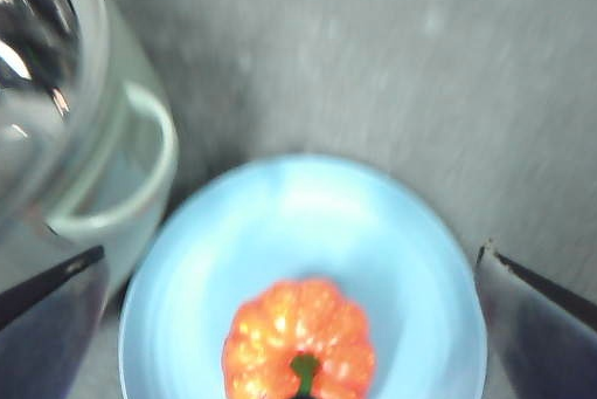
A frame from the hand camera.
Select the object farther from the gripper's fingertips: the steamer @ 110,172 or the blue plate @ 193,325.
blue plate
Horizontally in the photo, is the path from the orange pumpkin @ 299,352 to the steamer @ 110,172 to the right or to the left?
left
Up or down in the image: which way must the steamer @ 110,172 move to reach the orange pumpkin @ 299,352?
down
